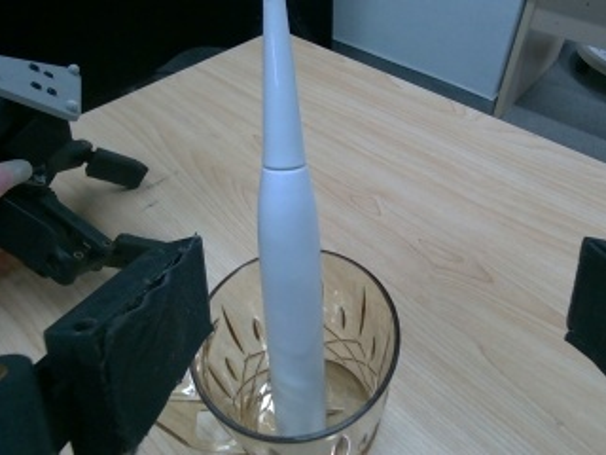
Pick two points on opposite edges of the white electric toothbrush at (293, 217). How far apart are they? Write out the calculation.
Actual size ~ 2.0 cm
Edges: (259, 219), (315, 216)
Size in pixels = sqrt((315 - 259)**2 + (219 - 216)**2) = 56 px
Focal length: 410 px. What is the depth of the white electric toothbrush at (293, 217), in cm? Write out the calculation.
Depth = focal length * actual size / size in pixels = 410 * 2.0 / 56 = 14.6 cm
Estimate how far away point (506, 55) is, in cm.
125.4
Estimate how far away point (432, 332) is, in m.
0.260
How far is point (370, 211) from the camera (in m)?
0.328
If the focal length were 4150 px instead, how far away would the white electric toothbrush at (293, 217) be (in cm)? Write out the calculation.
Depth = focal length * actual size / size in pixels = 4150 * 2.0 / 56 = 148.2 cm
